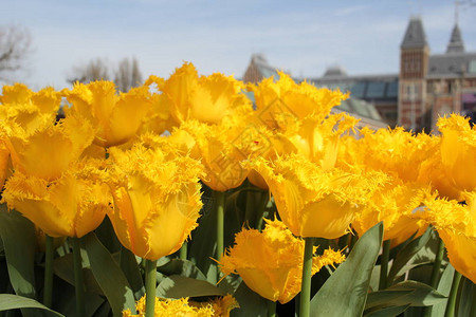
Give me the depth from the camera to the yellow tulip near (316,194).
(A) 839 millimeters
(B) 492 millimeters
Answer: (B)
